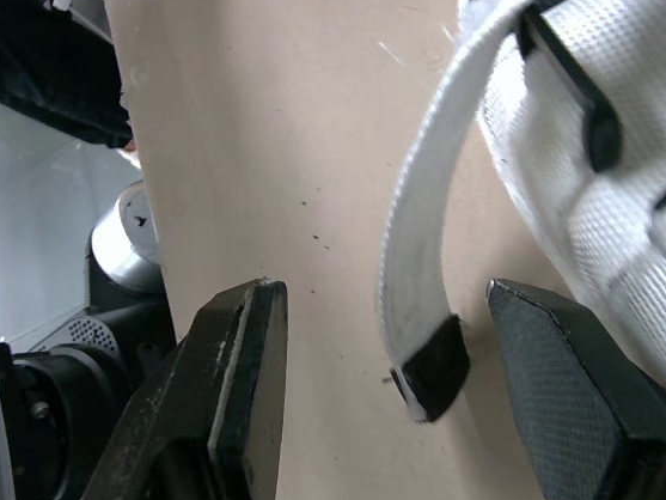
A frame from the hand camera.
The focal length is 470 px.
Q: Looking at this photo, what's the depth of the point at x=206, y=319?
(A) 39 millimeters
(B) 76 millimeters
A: B
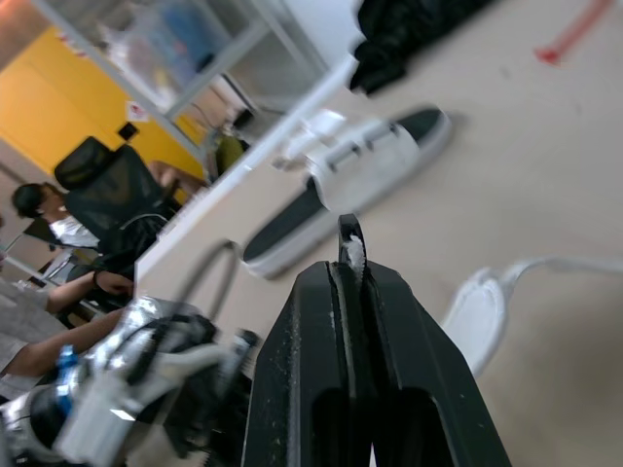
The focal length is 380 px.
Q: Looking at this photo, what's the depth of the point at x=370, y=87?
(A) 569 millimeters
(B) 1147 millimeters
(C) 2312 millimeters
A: A
